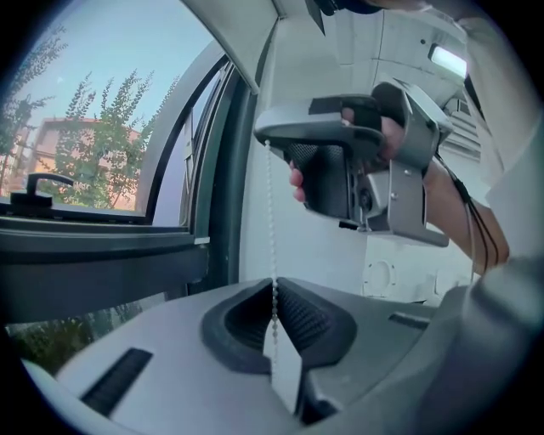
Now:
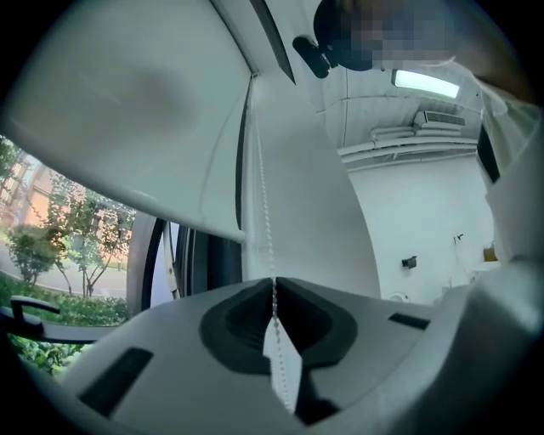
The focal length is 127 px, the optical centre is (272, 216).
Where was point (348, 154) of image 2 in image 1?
hidden
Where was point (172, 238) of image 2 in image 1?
[193, 123]
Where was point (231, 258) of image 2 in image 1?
[243, 127]
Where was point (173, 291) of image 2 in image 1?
[187, 158]
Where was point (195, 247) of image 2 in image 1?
[218, 112]
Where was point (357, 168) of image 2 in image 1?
hidden
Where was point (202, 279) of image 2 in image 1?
[218, 135]
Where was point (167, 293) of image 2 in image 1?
[179, 166]
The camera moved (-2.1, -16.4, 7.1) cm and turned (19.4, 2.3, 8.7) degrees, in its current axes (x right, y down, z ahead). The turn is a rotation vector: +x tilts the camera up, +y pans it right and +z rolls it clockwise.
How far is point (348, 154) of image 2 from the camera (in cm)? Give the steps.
In image 1: hidden, so can't triangulate
Depth: about 159.5 cm
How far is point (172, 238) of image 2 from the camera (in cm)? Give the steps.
In image 1: (193, 123)
Lens distortion: too large to triangulate
Depth: about 24.8 cm
